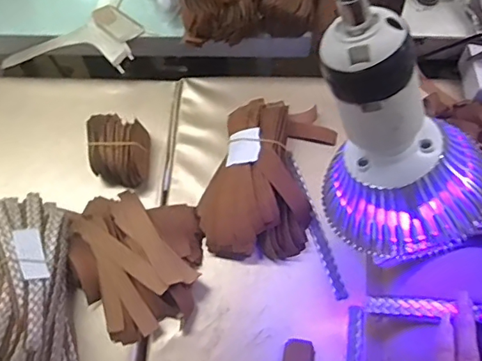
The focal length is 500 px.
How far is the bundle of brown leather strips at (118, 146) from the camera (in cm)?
56.3
